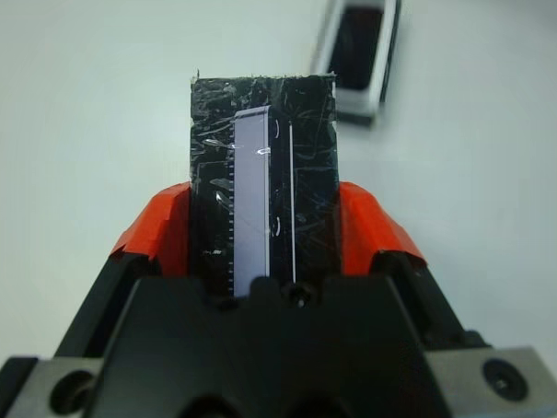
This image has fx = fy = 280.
farther target (the point at x=26, y=11, the point at x=467, y=191): The point at x=26, y=11
the point at x=302, y=174 z-depth: 11.0 centimeters
distance from the point at x=302, y=174 to the point at x=26, y=11: 35.6 centimeters
sensor-to-point at x=480, y=319 distance: 14.9 centimeters
